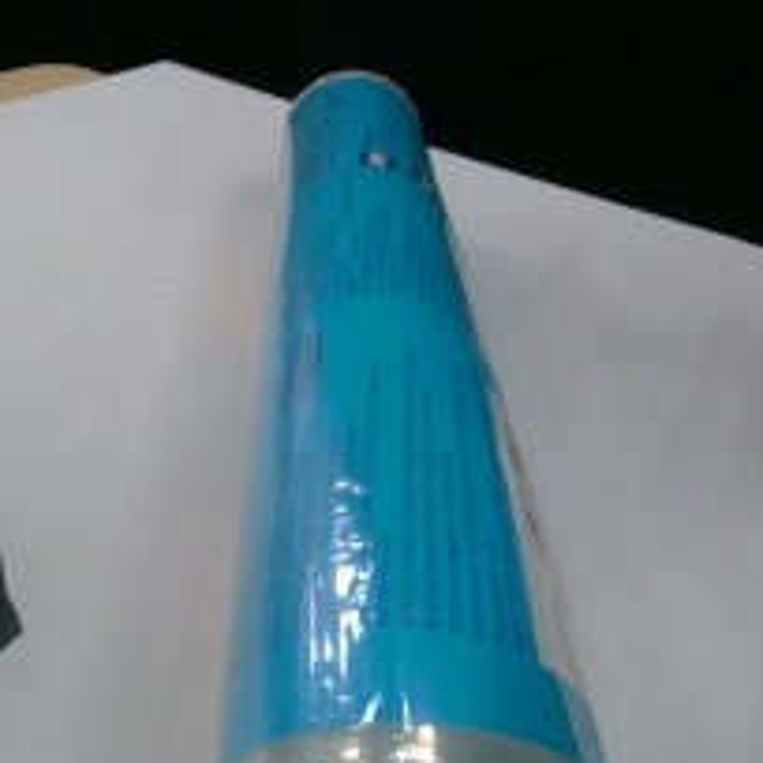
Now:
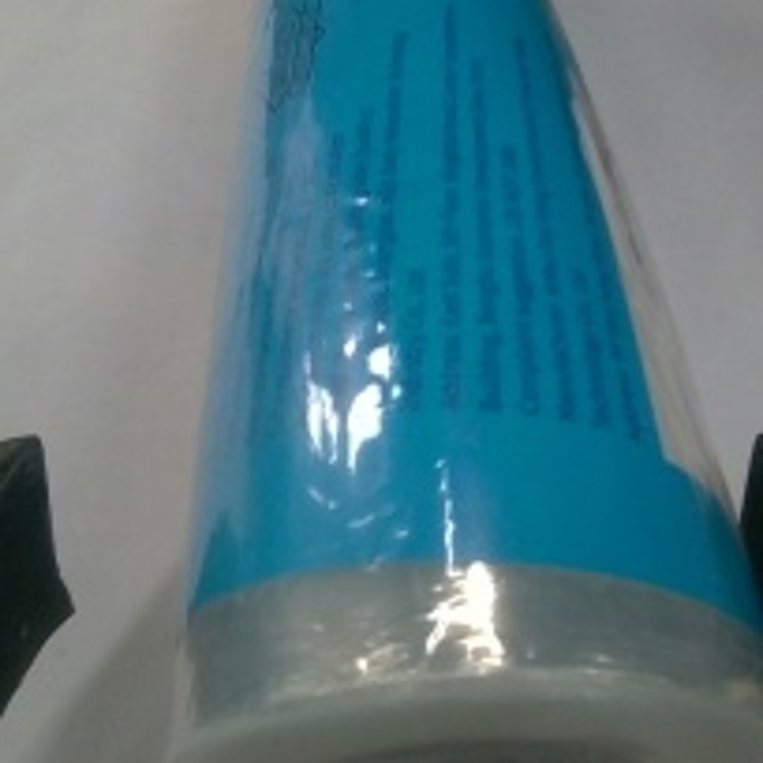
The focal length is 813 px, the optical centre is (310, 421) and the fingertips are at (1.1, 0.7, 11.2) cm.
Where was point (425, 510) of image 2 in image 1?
[390, 692]
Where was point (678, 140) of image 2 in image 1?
[582, 418]
